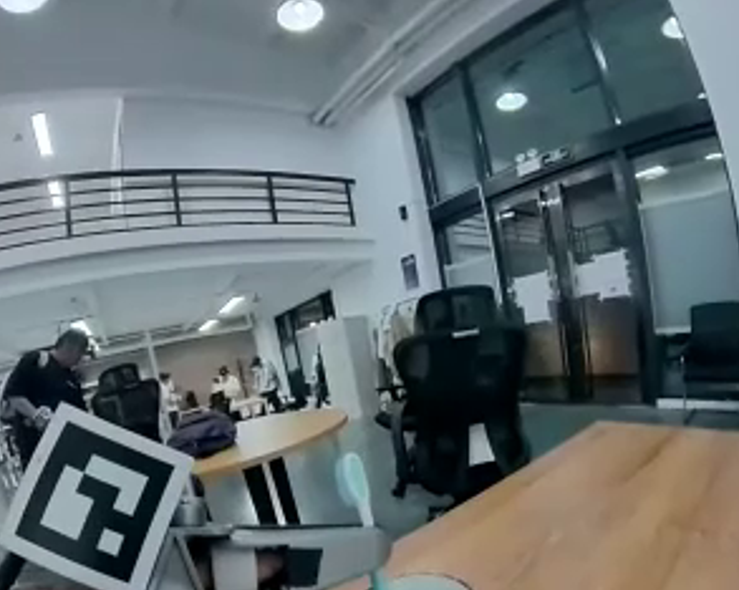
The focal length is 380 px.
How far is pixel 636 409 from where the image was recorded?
3.090m

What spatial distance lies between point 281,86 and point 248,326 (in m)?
4.144

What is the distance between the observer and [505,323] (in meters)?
1.338

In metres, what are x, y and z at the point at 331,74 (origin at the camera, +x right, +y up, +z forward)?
(-0.631, 3.554, 6.127)

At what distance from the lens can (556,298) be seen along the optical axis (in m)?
3.989

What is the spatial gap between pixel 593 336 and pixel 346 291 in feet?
13.352

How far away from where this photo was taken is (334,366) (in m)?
6.230

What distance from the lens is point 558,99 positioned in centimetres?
392.4

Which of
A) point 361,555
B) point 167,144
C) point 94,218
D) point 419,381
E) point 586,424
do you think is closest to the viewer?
point 361,555

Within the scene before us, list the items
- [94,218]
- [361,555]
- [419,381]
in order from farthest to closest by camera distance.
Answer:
[94,218], [419,381], [361,555]

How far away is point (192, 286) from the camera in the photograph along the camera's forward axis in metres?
5.178

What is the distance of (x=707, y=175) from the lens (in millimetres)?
2730

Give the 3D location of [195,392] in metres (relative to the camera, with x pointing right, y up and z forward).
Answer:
(-3.222, -1.631, 6.582)

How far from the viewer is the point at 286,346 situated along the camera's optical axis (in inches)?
284.45

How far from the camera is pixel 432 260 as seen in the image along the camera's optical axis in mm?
5269

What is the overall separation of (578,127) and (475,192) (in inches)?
56.65

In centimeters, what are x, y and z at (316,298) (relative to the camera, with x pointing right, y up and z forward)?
(-99.0, -5.6, 727.8)

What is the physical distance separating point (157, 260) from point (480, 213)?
12.546 feet

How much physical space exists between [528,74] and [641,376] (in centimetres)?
360.4

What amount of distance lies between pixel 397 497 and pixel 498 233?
11.246 feet

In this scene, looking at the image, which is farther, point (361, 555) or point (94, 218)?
point (94, 218)

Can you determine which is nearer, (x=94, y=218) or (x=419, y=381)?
(x=419, y=381)

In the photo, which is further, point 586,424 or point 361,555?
point 586,424
